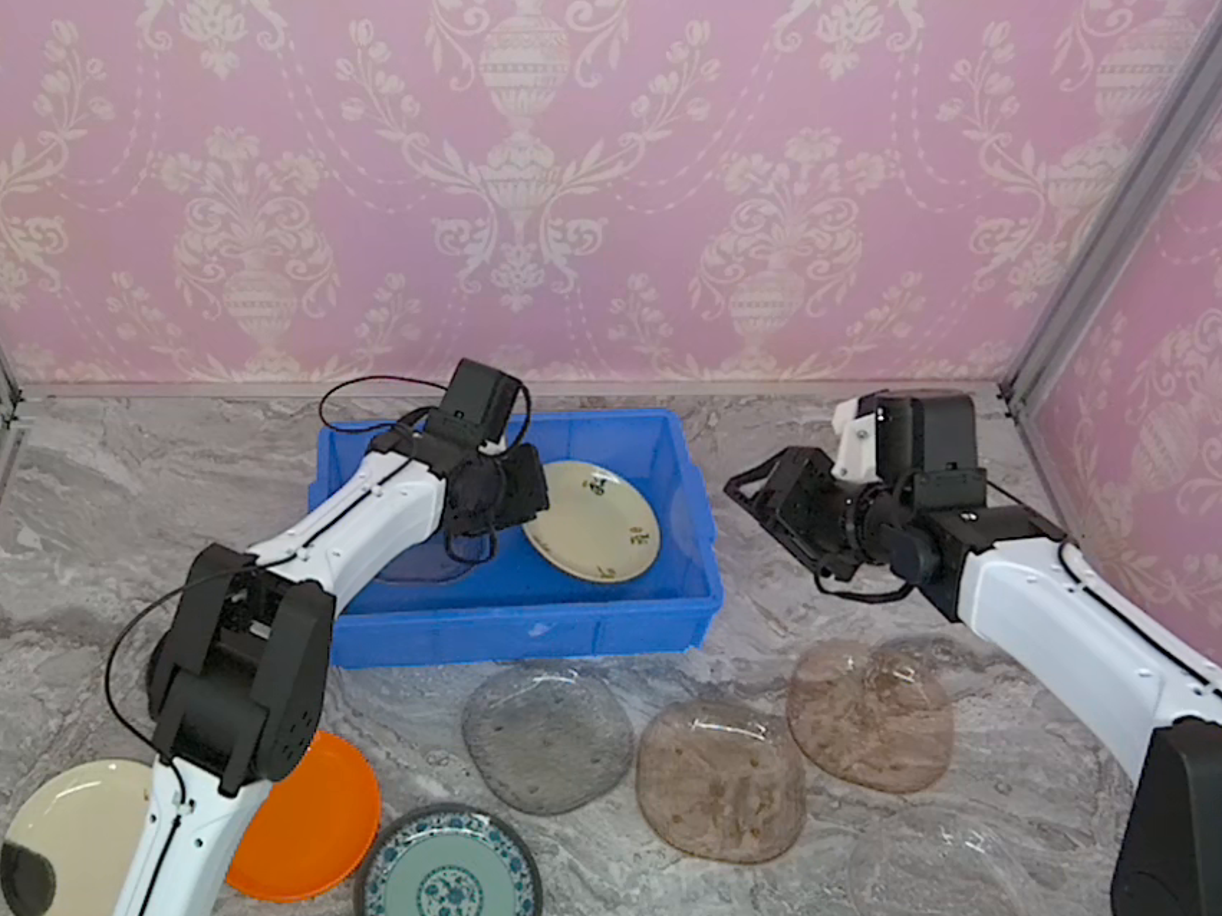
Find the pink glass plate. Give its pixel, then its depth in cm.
(863, 717), 97.6 cm
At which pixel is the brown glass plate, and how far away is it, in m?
(721, 780), 0.936 m
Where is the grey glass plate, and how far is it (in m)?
(549, 738), 0.961 m
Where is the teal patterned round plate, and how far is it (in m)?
(450, 899), 0.866 m
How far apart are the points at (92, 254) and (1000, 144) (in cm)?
92.0
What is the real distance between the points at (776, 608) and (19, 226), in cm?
86.3
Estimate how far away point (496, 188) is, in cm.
106.4
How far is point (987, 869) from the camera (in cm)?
87.3
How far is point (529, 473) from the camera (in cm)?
97.4
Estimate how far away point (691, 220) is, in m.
1.09
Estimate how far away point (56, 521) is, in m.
1.12
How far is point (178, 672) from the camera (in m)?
0.66
